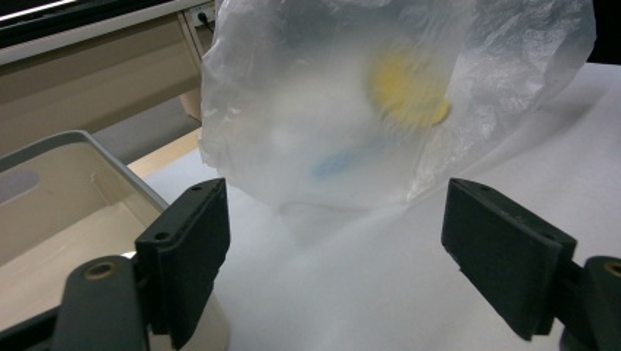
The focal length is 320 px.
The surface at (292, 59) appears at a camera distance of 8 in.
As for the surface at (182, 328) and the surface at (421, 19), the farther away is the surface at (421, 19).
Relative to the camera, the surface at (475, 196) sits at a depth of 3 in.
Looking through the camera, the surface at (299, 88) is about 8 in away.
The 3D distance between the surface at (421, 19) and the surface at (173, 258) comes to 8 in.
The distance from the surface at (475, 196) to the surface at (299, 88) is 6 in.
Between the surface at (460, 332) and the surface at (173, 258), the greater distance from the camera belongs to the surface at (460, 332).
